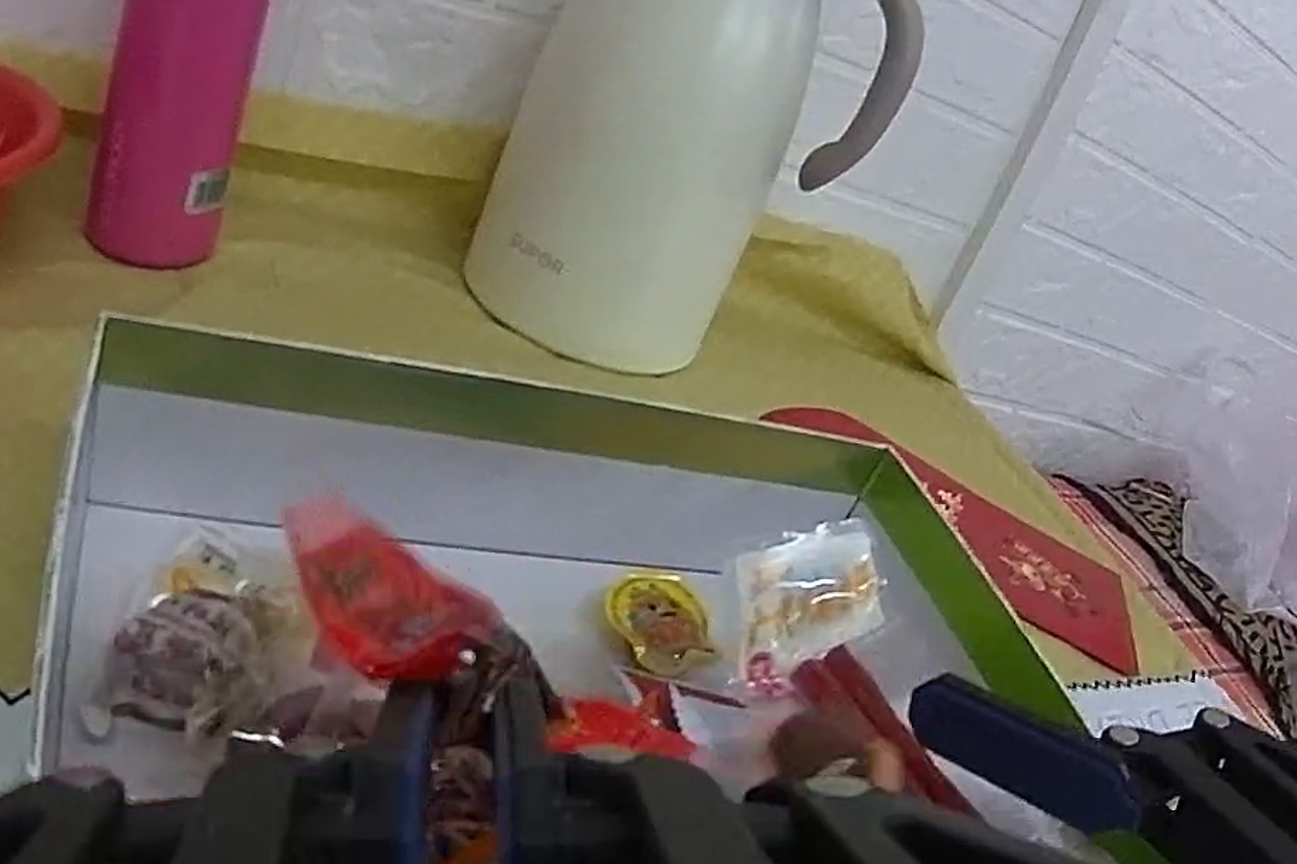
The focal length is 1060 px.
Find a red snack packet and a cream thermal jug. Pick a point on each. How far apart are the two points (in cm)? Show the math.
Red snack packet: at (384, 608), depth ≈ 15.3 cm
Cream thermal jug: at (667, 84), depth ≈ 44.3 cm
Difference across the image ≈ 20.6 cm
Depth difference = 44.3 − 15.3 = 29.0 cm
Distance = √(difference across the image² + depth difference²) = √(20.6² + 29.0²) = 35.6 cm
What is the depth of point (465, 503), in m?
0.340
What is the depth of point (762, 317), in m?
0.626
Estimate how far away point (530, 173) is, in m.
0.486
